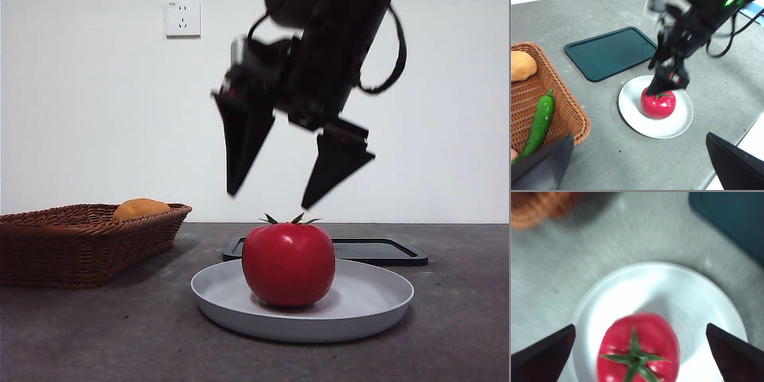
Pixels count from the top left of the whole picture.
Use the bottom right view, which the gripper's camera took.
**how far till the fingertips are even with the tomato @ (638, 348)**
0.9 cm in the pointing direction.

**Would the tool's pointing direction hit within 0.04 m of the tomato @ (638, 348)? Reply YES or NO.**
YES.

